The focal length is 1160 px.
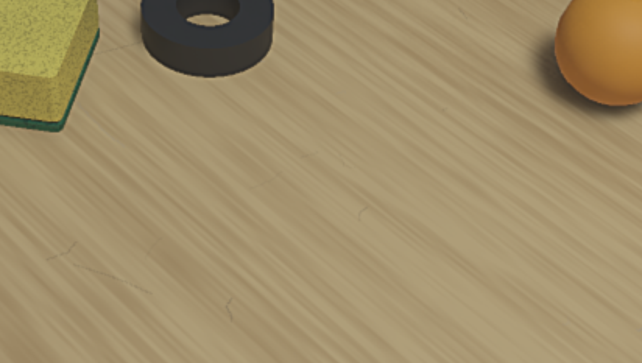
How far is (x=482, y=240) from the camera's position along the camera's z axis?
1.714ft

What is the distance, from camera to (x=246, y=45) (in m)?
0.576

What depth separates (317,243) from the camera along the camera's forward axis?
514 millimetres

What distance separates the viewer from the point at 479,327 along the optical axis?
19.24 inches

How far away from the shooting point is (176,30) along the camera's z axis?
1.888 feet
